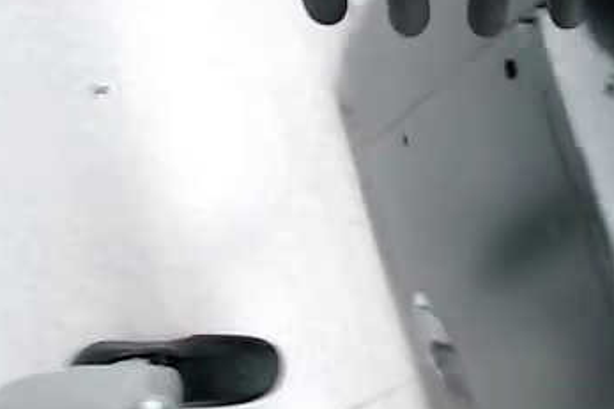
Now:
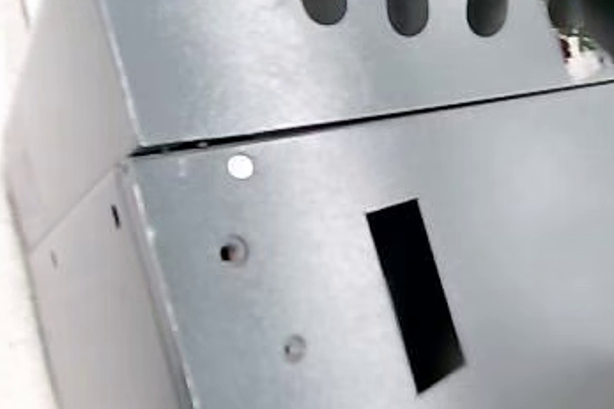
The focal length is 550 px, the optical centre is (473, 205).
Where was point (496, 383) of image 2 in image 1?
out of view
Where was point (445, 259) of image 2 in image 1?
out of view
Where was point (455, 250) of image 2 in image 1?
out of view
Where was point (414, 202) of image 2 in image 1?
out of view
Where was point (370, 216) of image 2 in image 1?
out of view
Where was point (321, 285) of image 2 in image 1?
out of view
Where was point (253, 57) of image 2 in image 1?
out of view
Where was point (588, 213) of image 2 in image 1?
out of view
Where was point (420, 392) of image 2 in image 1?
out of view
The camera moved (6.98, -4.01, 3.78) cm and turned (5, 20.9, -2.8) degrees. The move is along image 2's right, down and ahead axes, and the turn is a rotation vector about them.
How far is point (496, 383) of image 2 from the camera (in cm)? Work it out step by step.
In image 1: out of view, so can't triangulate
Depth by eye ≈ 32.7 cm
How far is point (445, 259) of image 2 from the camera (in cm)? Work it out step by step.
In image 1: out of view, so can't triangulate
Depth by eye ≈ 32.3 cm
